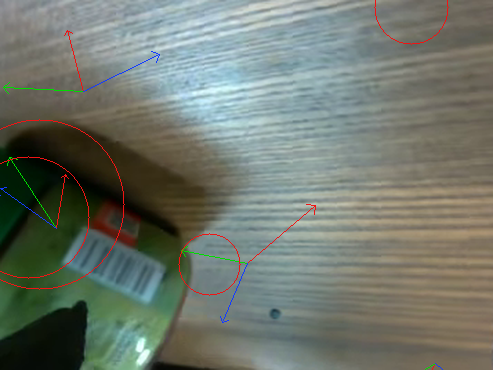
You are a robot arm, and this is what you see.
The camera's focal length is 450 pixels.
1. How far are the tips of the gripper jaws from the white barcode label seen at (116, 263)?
86 mm.
